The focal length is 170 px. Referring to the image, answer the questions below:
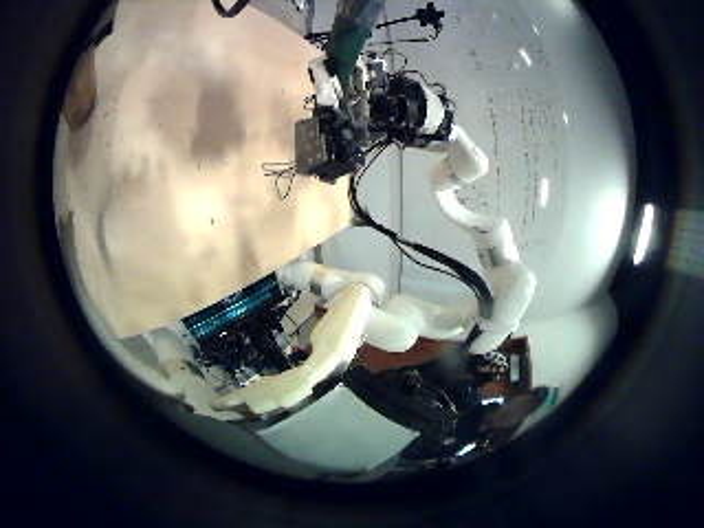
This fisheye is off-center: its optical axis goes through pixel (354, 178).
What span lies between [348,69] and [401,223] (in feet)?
3.725

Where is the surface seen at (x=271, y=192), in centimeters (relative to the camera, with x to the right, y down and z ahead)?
(-22.5, 3.9, 42.4)

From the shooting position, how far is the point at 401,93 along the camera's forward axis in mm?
212

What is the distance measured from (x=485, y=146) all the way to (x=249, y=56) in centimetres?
121.6

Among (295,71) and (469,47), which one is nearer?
(295,71)

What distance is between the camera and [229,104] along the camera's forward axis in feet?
1.007

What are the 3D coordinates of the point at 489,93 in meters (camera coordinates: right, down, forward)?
(0.872, -0.548, 0.805)

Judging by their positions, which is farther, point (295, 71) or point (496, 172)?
point (496, 172)

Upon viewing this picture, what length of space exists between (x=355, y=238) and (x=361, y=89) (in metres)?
1.289

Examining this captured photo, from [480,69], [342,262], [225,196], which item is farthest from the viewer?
[342,262]

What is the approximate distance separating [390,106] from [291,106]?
15.56 inches

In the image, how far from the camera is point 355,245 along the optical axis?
1.346 meters

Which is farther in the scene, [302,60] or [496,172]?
[496,172]

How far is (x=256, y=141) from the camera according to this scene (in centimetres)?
38.0

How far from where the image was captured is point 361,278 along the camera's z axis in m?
0.389

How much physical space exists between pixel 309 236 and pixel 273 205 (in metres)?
0.186

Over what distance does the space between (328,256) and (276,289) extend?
1.115 meters

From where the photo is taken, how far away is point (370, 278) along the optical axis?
1.276ft

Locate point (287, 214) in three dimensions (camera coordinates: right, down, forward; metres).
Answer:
(-0.200, 0.108, 0.469)

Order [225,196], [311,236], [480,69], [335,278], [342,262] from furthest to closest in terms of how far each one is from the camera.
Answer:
[342,262] > [480,69] > [311,236] > [335,278] > [225,196]

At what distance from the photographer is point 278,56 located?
41.1 centimetres

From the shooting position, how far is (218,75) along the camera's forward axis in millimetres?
268

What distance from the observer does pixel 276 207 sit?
43.4 centimetres
